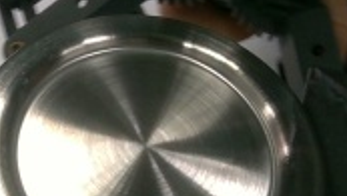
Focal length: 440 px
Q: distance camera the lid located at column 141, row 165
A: That's 8.3 cm.
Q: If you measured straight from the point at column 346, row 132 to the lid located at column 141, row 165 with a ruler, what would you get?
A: About 4.1 cm.
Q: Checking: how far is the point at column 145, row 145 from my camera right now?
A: 8.5 cm, roughly.
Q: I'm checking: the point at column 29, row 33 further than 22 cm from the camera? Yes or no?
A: No.
